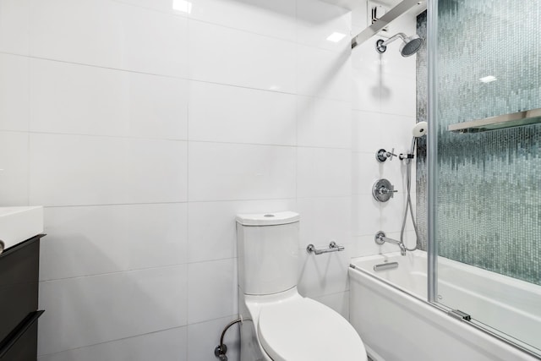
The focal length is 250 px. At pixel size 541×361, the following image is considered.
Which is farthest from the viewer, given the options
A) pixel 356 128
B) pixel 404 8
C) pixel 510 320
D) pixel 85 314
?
pixel 356 128

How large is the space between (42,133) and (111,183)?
318 millimetres

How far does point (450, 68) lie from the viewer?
44.2 inches

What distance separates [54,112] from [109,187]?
369 mm

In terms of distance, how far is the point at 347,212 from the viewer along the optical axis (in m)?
1.64

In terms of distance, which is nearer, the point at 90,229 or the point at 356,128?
the point at 90,229

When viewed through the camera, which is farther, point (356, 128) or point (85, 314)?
point (356, 128)

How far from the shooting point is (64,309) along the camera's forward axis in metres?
1.07

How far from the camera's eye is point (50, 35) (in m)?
1.05

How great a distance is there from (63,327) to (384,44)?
2.43 metres

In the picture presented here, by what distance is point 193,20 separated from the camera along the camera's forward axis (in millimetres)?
1261

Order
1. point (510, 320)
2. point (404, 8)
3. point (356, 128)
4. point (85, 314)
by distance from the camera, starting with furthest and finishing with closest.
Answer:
point (356, 128)
point (404, 8)
point (85, 314)
point (510, 320)

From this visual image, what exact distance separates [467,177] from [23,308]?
5.89 ft

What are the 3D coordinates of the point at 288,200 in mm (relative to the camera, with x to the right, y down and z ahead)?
(106, 118, 1472)

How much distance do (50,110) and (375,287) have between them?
180 cm

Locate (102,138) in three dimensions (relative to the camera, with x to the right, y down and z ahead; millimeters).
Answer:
(-745, -188, 1122)

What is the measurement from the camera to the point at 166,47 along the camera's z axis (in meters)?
1.22

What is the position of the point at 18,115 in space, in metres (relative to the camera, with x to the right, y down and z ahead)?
(-1.01, -0.26, 1.01)

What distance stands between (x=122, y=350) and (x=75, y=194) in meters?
0.74

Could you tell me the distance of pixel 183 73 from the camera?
4.09 feet

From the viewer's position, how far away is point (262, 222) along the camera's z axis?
4.08 ft

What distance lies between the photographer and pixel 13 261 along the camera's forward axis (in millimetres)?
852

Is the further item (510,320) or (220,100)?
(220,100)
